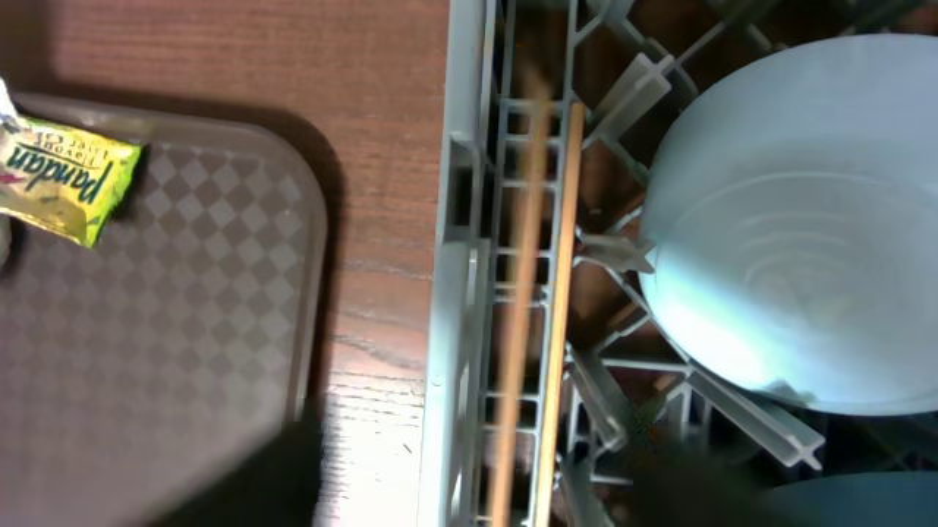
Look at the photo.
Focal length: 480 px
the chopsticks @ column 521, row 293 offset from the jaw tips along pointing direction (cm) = 12.1
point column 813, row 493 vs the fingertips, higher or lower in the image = lower
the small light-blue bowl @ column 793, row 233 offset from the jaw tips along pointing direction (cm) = 4.7
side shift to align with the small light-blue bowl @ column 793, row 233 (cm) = 8.8 to the right
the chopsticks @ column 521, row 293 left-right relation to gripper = right
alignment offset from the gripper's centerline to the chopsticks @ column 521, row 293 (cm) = 2.5 to the right, 3.3 down
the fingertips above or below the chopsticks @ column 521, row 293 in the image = below
